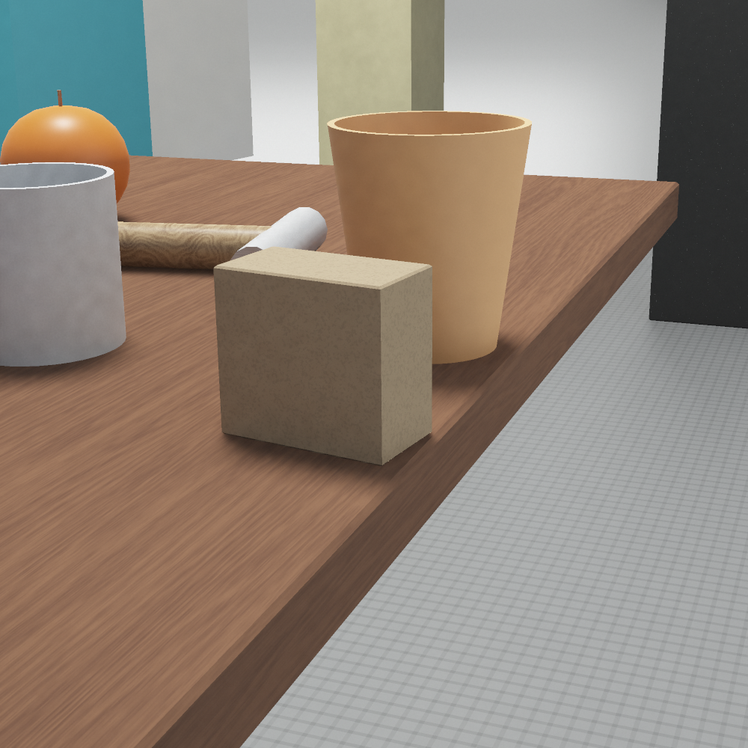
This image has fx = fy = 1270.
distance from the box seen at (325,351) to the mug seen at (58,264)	16.2 cm
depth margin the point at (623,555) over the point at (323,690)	35.9 cm
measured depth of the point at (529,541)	204.6 cm
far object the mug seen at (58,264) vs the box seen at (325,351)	the mug
